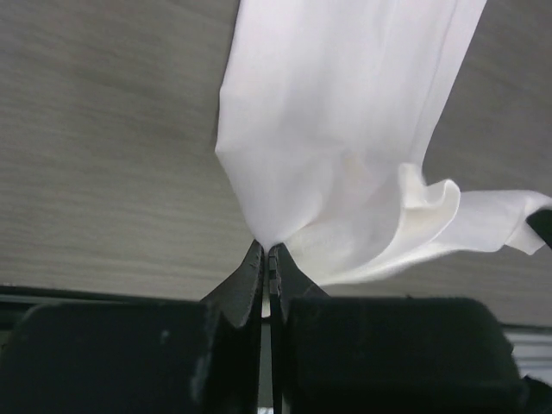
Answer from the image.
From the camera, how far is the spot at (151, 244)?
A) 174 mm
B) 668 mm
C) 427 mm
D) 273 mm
D
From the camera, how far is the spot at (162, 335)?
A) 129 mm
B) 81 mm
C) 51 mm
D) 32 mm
D
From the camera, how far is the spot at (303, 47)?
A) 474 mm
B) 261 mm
B
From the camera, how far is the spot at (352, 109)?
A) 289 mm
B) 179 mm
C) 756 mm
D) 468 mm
A
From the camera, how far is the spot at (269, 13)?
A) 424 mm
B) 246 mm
B
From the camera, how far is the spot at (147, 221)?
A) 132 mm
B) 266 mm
B
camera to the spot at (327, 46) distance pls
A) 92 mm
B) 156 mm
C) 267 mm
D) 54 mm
C
